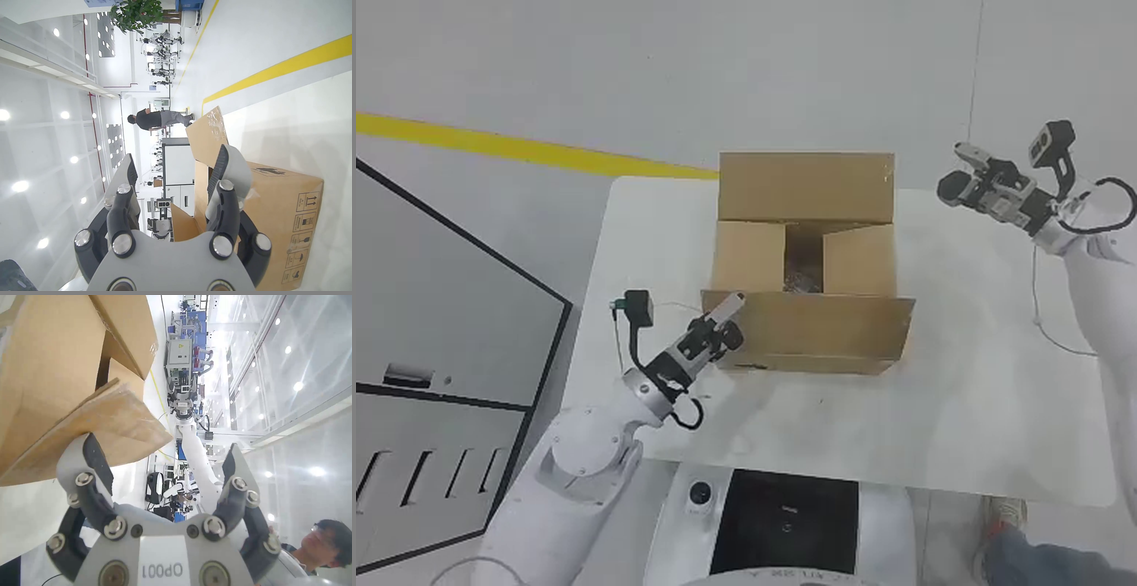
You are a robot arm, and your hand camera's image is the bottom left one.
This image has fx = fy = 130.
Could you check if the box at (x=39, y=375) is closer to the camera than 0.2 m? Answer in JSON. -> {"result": true}
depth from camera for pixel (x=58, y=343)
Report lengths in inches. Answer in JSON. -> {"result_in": 4.7}
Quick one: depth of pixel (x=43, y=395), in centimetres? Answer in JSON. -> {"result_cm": 11.2}
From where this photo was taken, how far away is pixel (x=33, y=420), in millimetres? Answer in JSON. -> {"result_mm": 106}
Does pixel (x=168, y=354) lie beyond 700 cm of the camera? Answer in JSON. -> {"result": false}
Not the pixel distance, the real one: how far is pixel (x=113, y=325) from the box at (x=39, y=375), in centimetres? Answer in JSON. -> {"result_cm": 16.2}
